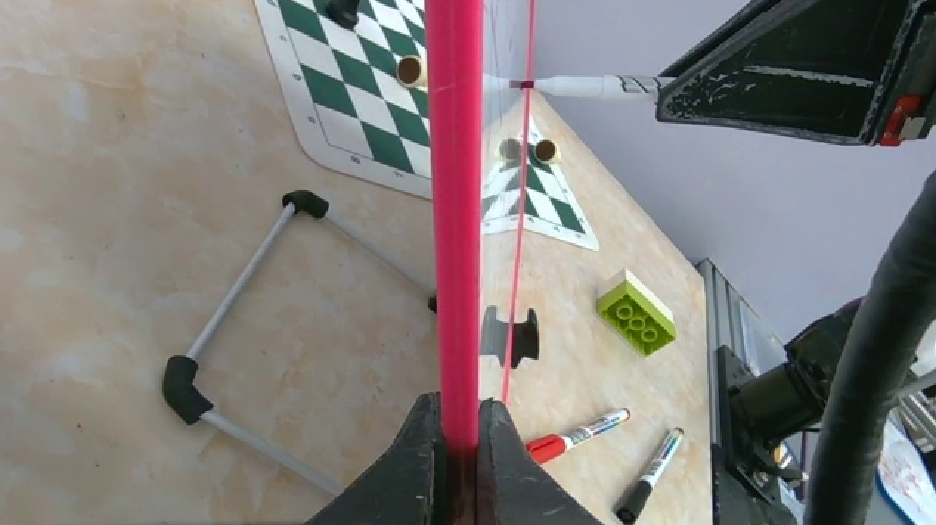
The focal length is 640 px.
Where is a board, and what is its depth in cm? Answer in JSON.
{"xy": [552, 208], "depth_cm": 58.4}
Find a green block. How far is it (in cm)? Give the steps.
Pixel: (635, 311)
Opposite edges: (605, 284), (666, 345)
Size in the image = sqrt((666 - 605)**2 + (345 - 284)**2) = 86 px
Real size ~ 7.4 cm
Distance from the camera = focal length * real size / size in the image = 640 * 7.4 / 86 = 55.1 cm
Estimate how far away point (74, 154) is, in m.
0.26
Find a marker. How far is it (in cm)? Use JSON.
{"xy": [635, 499], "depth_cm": 40.1}
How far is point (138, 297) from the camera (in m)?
0.24
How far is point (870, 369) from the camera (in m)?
0.09
